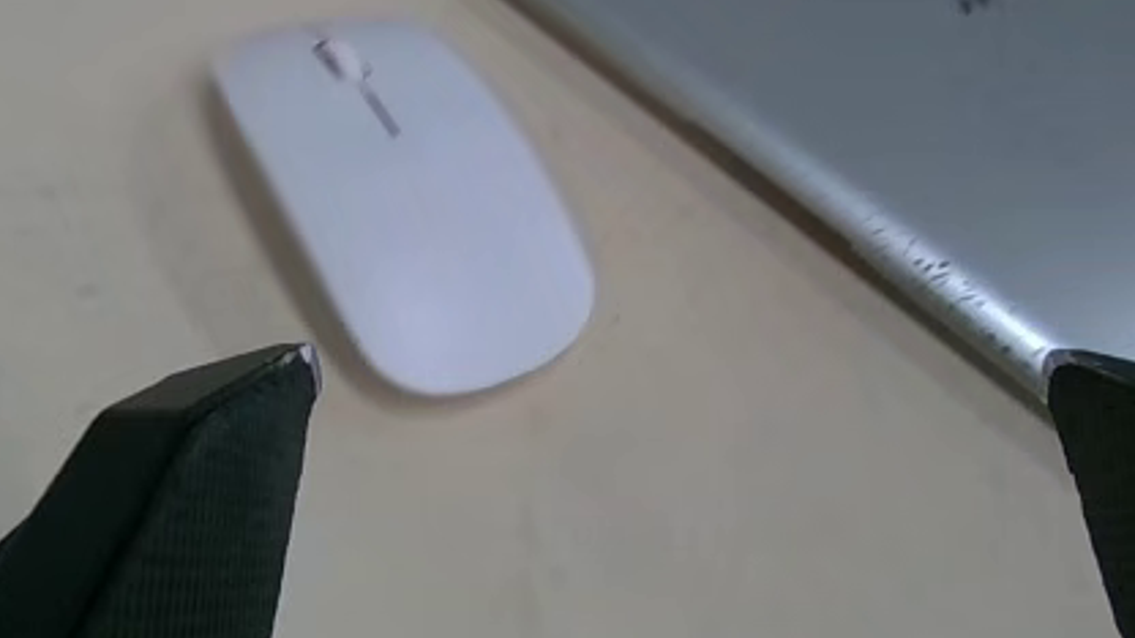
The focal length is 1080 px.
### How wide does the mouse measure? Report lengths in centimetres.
5.2 centimeters

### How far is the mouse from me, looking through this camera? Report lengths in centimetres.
21.5 centimeters

